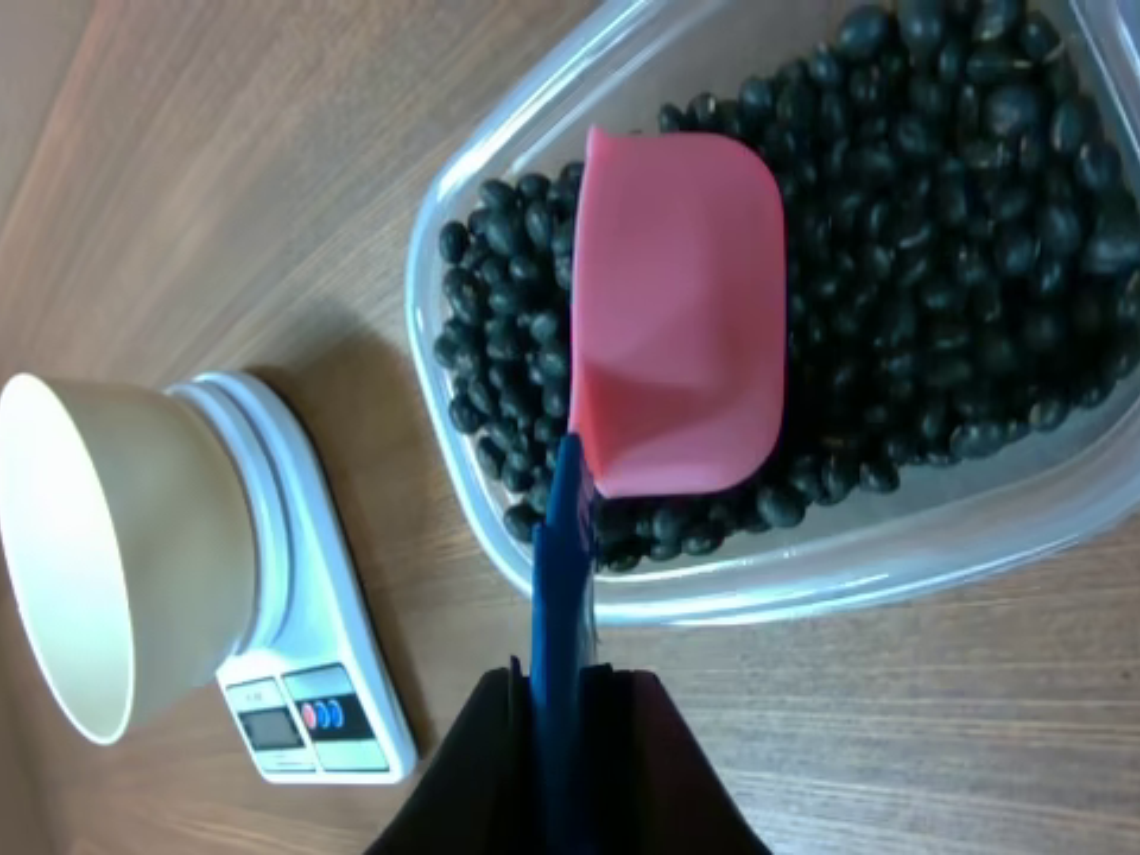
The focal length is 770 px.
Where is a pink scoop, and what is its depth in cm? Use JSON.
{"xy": [675, 407], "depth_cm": 13.0}
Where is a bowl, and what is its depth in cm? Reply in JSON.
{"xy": [977, 518], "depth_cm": 12.3}
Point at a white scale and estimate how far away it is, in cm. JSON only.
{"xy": [307, 687], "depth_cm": 37.5}
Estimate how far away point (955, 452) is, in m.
0.151
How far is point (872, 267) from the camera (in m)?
0.160
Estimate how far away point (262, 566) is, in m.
0.346
